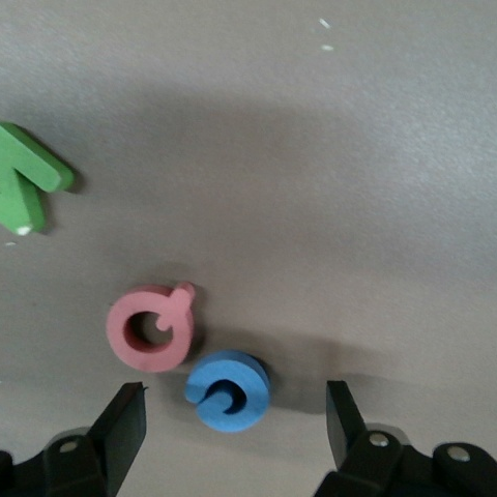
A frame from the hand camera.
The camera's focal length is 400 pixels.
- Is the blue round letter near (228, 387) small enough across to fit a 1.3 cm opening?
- No
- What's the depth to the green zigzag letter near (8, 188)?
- Roughly 14.0 cm.
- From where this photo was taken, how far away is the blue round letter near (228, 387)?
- Around 15.5 cm.
